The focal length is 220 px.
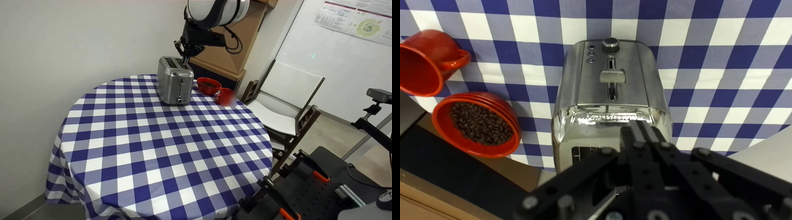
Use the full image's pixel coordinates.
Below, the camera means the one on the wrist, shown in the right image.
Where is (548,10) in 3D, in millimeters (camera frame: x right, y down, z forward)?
(-74, -156, 351)

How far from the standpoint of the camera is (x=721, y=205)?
7.7 centimetres

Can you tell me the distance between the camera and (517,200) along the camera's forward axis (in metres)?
0.932

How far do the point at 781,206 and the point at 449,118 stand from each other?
0.520m

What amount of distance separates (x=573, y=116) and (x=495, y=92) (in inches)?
10.71

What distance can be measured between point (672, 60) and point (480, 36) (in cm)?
33.0

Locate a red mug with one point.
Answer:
(426, 62)

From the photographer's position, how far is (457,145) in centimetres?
47.2

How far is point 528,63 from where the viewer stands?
16.17 inches

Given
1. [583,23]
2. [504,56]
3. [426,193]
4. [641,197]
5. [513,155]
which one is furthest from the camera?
[426,193]

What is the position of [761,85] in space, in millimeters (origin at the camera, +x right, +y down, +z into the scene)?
(297, -45, 403)

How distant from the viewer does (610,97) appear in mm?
256

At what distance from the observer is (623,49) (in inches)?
12.98

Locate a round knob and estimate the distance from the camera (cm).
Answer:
(610, 46), 32.0 cm

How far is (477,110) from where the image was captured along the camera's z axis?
0.442 metres

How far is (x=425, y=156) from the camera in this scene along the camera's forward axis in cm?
74.7

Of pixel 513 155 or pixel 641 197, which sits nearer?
pixel 641 197

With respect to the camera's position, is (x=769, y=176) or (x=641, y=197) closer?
(x=641, y=197)
